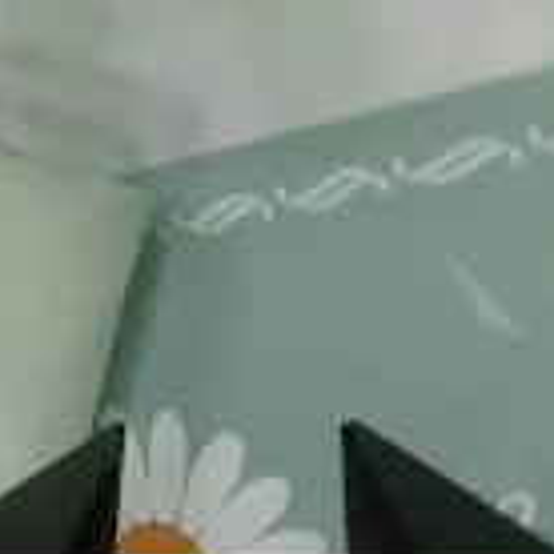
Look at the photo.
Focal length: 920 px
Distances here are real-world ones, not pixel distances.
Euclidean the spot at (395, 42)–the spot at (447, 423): 0.108 metres.
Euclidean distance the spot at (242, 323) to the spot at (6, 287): 0.081 metres.
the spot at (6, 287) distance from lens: 0.301 metres.
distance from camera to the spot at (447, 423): 0.265 metres.
